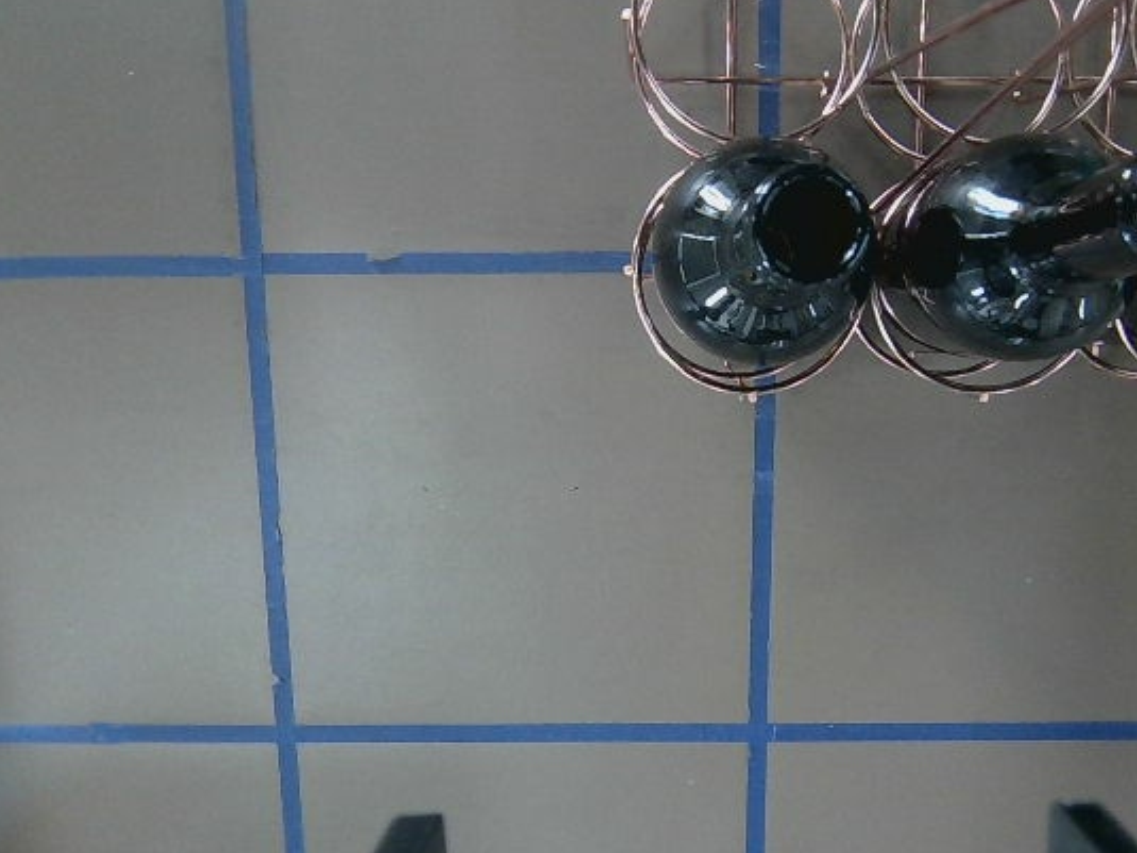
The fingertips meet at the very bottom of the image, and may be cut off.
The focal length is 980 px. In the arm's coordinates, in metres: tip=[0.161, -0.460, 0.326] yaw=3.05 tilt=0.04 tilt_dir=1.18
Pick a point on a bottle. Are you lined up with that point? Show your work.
Bottle: at (764, 232)
Where the gripper would land: (701, 495)
Gap right in the image ≈ 0.009 m
Gap up in the image ≈ 0.102 m
Image right, in the arm's axes = (cos(yaw), sin(yaw)) = (cos(3.05), sin(3.05)) = (-0.996, 0.091)
Image up, in the arm's axes = (-sin(yaw), cos(yaw)) = (-0.091, -0.996)
Move = gap right · image right + gap up · image up = 0.009 · (-0.996, 0.091) + 0.102 · (-0.091, -0.996) = (-0.018, -0.101) m
New position = tip + move = (0.161, -0.460) + (-0.018, -0.101) = (0.143, -0.561) m
Distance to move = √((-0.018)² + (-0.101)²) = 0.103 m
Lined up (within 0.02 m)? 0.103 ≥ 0.02, so no
